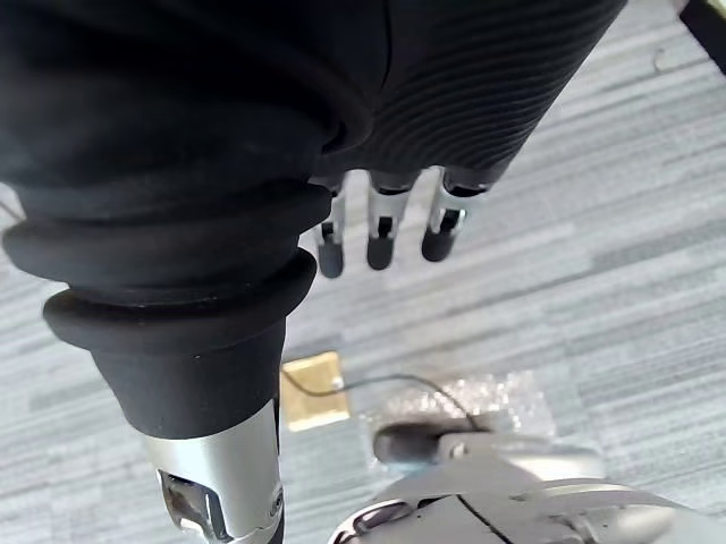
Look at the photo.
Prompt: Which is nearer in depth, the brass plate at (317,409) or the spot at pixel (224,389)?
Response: The spot at pixel (224,389).

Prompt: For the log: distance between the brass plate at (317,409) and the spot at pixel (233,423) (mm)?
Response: ~571 mm.

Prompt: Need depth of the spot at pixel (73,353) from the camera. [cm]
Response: ~68.0 cm.

